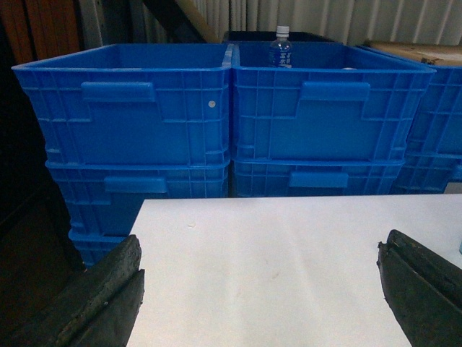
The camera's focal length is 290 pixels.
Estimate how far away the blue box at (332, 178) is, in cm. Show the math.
Physical span ≈ 30.0 cm
Edges: (233, 178), (395, 179)
Apparent span = sqrt((395 - 233)^2 + (179 - 178)^2) = 162 px
Depth = focal length * physical span / apparent span = 290 * 30.0 / 162 = 53.7 cm
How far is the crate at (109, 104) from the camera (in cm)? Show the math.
Physical span ≈ 29.8 cm
Edges: (32, 104), (228, 104)
Apparent span = 228 - 32 = 196 px
Depth = focal length * physical span / apparent span = 290 * 29.8 / 196 = 44.1 cm
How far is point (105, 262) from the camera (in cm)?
8.4
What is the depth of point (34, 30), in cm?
73.0
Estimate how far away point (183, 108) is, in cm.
43.9
